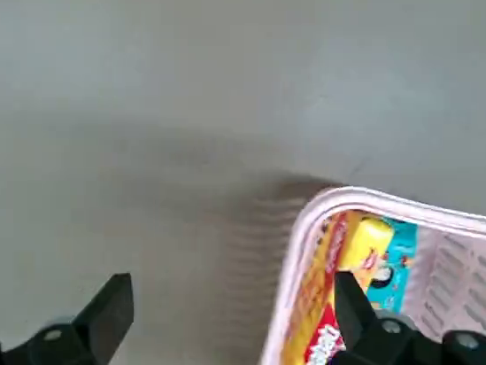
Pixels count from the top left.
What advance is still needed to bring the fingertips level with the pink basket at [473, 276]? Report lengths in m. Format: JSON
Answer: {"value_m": 0.164}
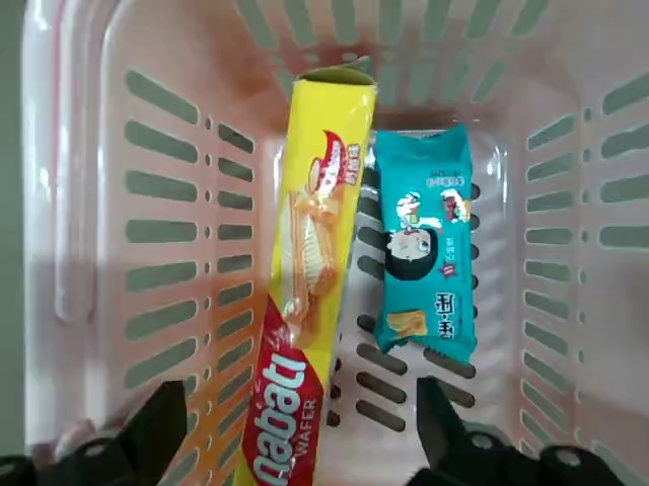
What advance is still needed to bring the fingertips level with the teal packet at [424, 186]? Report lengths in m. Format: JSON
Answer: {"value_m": 0.060}
